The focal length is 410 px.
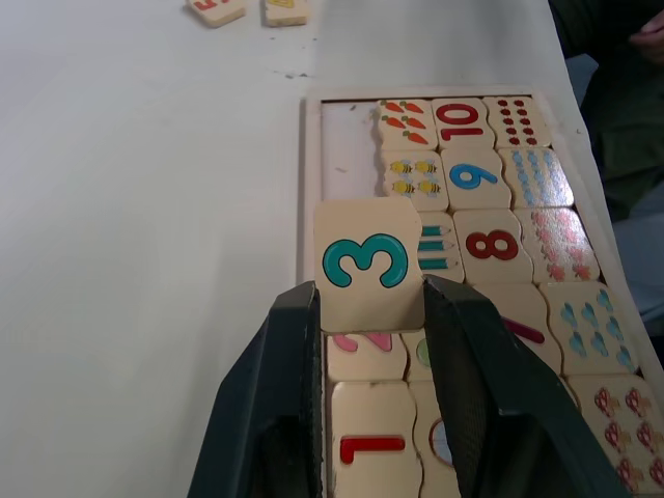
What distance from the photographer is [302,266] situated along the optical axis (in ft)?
0.56

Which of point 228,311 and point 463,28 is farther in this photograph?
point 463,28

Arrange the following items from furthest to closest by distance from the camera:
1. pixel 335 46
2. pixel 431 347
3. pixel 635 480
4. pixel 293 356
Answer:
pixel 335 46
pixel 635 480
pixel 431 347
pixel 293 356

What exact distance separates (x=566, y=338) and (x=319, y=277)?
0.348 feet

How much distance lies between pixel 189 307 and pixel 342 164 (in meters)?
0.10

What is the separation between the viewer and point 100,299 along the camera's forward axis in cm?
16.3

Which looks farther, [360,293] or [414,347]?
[414,347]

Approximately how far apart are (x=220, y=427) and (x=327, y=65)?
22.2 centimetres

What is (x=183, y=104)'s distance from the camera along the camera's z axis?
220mm

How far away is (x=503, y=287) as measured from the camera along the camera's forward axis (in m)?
0.16

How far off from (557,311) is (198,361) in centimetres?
13.6

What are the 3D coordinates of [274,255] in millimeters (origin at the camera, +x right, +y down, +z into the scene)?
(-24, 3, 173)

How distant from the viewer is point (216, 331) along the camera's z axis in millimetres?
156

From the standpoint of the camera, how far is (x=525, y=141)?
19.7 cm

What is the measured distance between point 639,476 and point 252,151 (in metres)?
0.20

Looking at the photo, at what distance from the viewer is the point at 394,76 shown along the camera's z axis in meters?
0.23

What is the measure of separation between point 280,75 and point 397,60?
0.07 metres

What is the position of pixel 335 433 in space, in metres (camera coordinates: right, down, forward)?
(0.001, 0.061, 0.134)

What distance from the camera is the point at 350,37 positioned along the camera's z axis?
0.25 m

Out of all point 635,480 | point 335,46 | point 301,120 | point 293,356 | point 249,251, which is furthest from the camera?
point 335,46

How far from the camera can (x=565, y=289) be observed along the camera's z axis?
158mm

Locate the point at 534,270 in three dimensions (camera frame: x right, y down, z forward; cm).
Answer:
(8.1, 0.9, 16.3)
